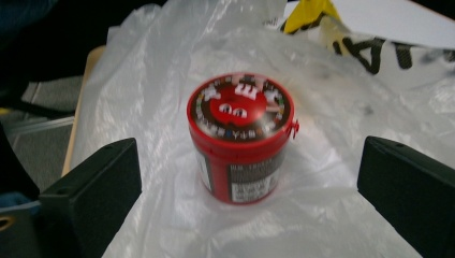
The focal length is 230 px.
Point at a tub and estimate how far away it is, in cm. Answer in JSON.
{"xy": [241, 135], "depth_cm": 12.5}
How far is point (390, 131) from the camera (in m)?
0.216
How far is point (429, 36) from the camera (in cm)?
32.4
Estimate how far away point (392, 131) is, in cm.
21.6
